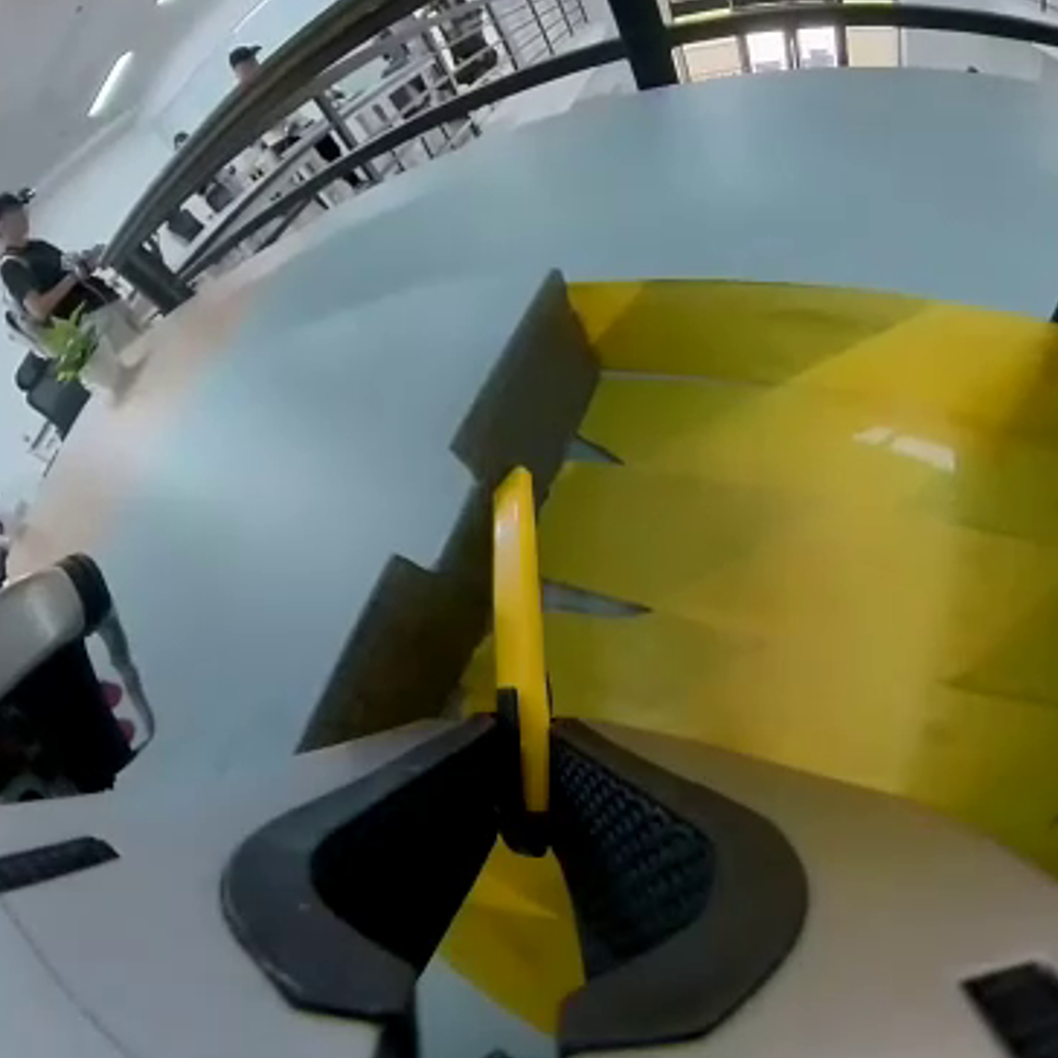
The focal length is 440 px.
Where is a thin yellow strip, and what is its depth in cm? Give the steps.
Position in the image: (515, 600)
Endpoints: (507, 478), (531, 812)
Size in pixels = √((531 - 507)² + (812 - 478)²) = 335 px
Real size ≈ 8.7 cm
Distance from the camera = focal length · real size / size in pixels = 440 · 8.7 / 335 = 11.4 cm
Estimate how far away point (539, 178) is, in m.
0.36
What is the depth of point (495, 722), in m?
0.10
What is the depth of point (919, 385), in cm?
12.1
